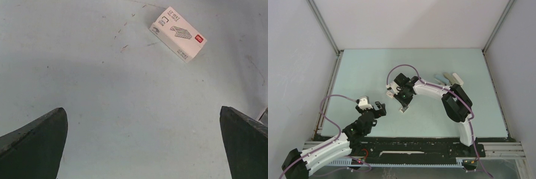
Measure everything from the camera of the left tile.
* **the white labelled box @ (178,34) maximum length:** 5.3 cm
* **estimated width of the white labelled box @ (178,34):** 3.3 cm
